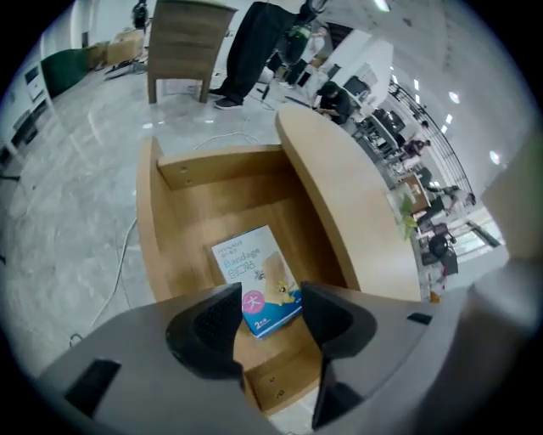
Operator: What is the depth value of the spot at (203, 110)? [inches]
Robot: 29.4 inches.
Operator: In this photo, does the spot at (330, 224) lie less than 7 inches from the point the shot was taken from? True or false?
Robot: True.
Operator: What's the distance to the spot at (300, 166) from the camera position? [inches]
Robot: 5.4 inches.
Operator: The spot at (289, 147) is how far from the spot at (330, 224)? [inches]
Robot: 4.1 inches.
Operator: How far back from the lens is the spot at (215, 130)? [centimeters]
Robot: 72.5 centimeters.
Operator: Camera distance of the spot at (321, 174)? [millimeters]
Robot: 141 millimeters.
